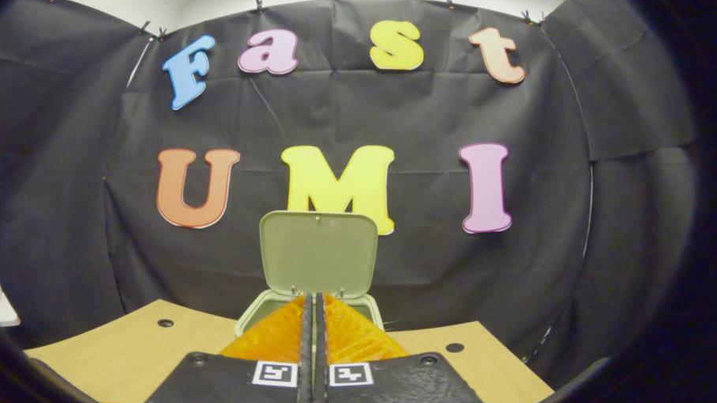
Need the closer of pixel [356, 256] and pixel [416, 296] to the camera.
=> pixel [356, 256]
Need the closer of pixel [289, 290] and pixel [293, 195] to the camera.
=> pixel [289, 290]
what is distance of pixel [482, 205] to the camera
Report lengths in centimetres. Leave out the unit.
=> 69.4
Quick check: how far is pixel [482, 208] from pixel [293, 195]? Report lengths in centimetres. Leave out the unit.
=> 57.2
Q: distance between pixel [455, 66] and pixel [289, 290]? Report lengths in centimetres. Leave out the unit.
=> 89.2
